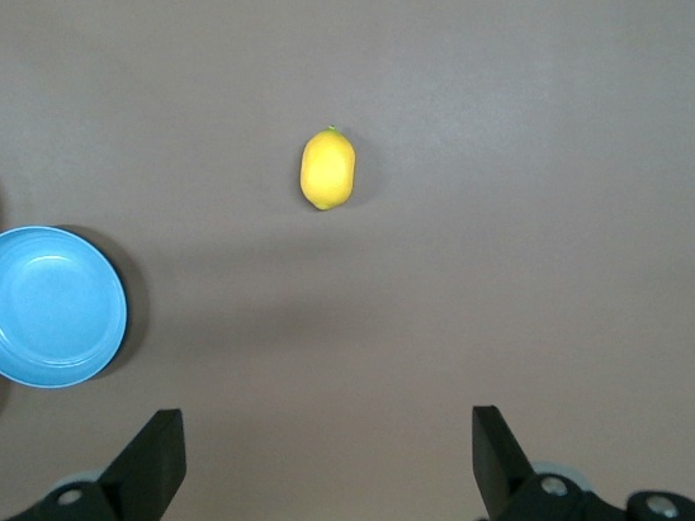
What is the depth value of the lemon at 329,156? About 51.9 centimetres
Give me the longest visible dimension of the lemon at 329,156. About 8.8 centimetres
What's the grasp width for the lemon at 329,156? About 5.8 centimetres
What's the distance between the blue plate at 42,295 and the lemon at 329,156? About 39.2 centimetres
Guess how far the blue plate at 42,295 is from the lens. About 58.9 centimetres
